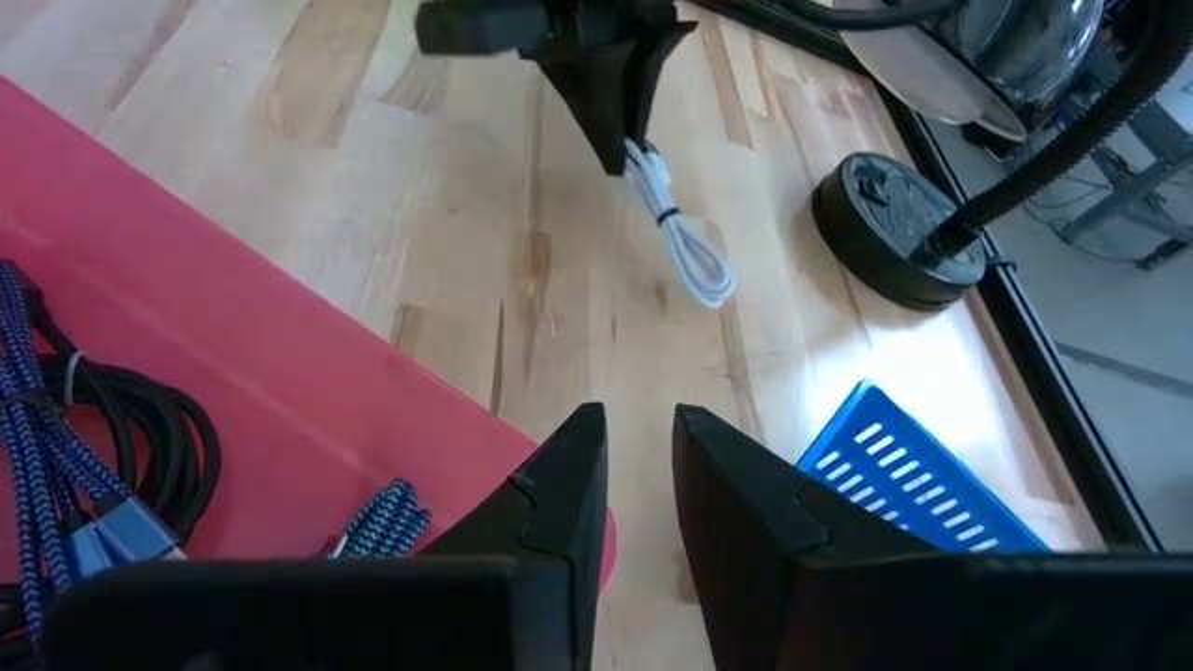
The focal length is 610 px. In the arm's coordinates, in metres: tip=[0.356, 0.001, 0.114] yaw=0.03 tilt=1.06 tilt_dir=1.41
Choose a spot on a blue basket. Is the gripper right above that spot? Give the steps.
Blue basket: at (877, 457)
Where the gripper would land: (499, 608)
Gap right in the picture: about 0.154 m
Gap up in the picture: about 0.067 m
Picture right, in the arm's axes = (cos(yaw), sin(yaw)) = (cos(0.03), sin(0.03)) = (1.000, 0.030)
Picture up, in the arm's axes = (-sin(yaw), cos(yaw)) = (-0.030, 1.000)
Move = gap right * picture right + gap up * picture up = 0.154 * (1.000, 0.030) + 0.067 * (-0.030, 1.000) = (0.152, 0.072) m
Goal = tip + move = (0.356, 0.001) + (0.152, 0.072) = (0.508, 0.073) m
Length of the move = sqrt(0.152^2 + 0.072^2) = 0.168 m
Lined up (within 0.02 m)? 0.168 >= 0.02, so no
